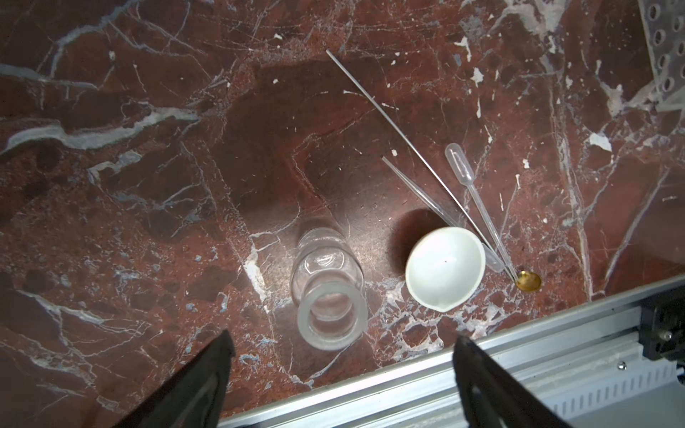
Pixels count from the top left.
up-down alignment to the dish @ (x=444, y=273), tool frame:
down by 0.048 metres
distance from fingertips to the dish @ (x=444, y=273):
0.144 metres
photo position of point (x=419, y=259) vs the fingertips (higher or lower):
higher
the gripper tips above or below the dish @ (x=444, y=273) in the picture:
below
